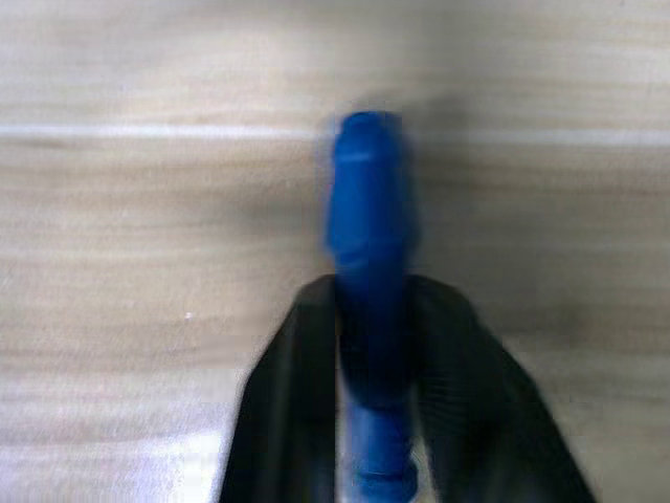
Please report the distance between the lens and the point at column 666, row 276. [cm]
The range from the camera to the point at column 666, row 276 is 10.6 cm.
For the log: distance between the point at column 105, row 337 and the point at column 613, row 270? [cm]
The distance separating the point at column 105, row 337 and the point at column 613, row 270 is roughly 13.3 cm.
What's the z-distance of the point at column 613, row 270 from the camera? [cm]
The range from the camera to the point at column 613, row 270 is 10.6 cm.
which one is more distant the point at column 423, row 304 or the point at column 70, row 141
For the point at column 423, row 304 versus the point at column 70, row 141, the deeper object is the point at column 70, row 141.
Distance of the point at column 353, row 144 from the lens? [cm]
The z-distance from the camera to the point at column 353, row 144 is 8.9 cm.
